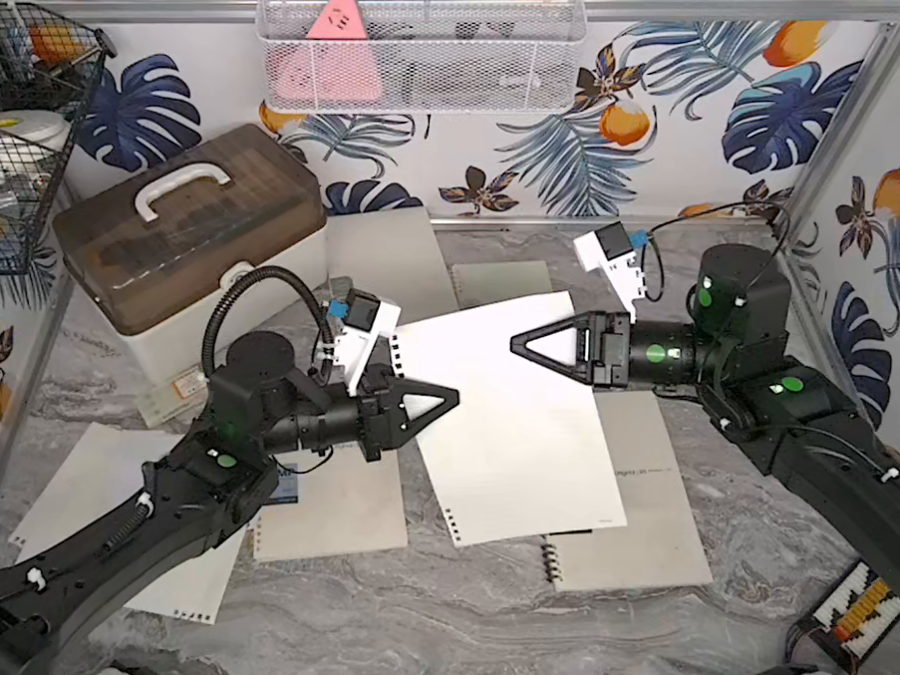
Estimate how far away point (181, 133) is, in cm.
114.3
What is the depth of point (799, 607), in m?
0.852
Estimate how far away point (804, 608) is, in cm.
85.0
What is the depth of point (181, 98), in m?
1.097
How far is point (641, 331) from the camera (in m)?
0.648
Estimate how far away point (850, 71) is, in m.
1.047
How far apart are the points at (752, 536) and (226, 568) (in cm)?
63.5
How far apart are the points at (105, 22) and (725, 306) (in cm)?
82.5
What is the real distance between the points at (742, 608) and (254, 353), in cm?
64.5
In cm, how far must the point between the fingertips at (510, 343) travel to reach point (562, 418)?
8.3
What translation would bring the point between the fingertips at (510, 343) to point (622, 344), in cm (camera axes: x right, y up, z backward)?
8.3, 0.2, 6.7
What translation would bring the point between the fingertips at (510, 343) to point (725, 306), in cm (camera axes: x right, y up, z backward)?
15.6, 3.4, 9.6
